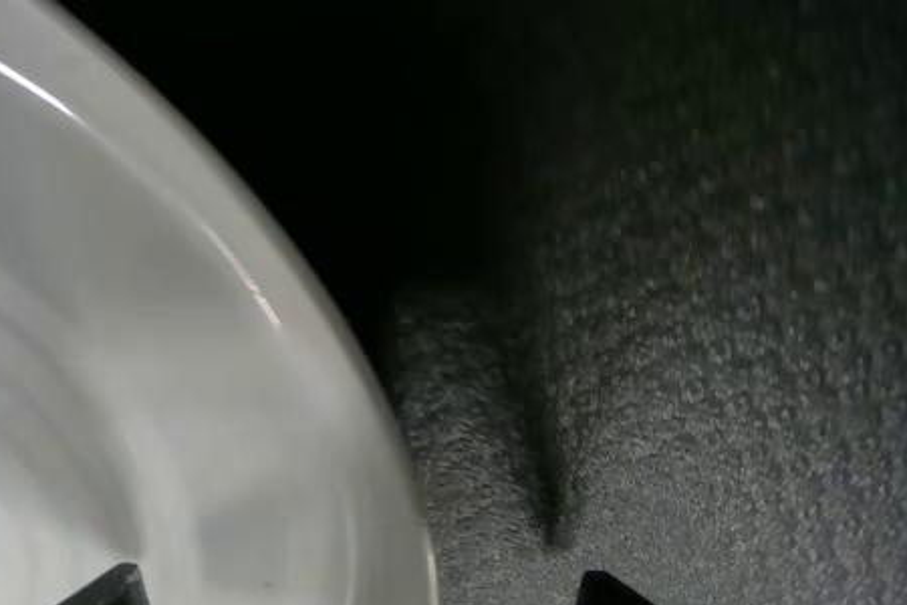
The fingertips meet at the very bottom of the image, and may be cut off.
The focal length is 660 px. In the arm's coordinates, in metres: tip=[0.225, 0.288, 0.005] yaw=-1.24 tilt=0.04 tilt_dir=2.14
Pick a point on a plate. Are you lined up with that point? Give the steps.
Plate: at (47, 390)
Going straight down, the gripper lands at: (358, 555)
Error right in the picture ≈ -0.044 m
Error up in the picture ≈ 0.028 m
Picture right, in the arm's axes = (cos(yaw), sin(yaw)) = (cos(-1.24), sin(-1.24)) = (0.325, -0.946)
Picture up, in the arm's axes = (-sin(yaw), cos(yaw)) = (0.946, 0.325)
Move = error right · picture right + error up · picture up = -0.044 · (0.325, -0.946) + 0.028 · (0.946, 0.325) = (0.012, 0.051) m
Target = tip + move = (0.225, 0.288) + (0.012, 0.051) = (0.237, 0.339) m
Distance to move = √(0.012² + 0.051²) = 0.052 m
Lined up (within 0.02 m)? 0.052 ≥ 0.02, so no
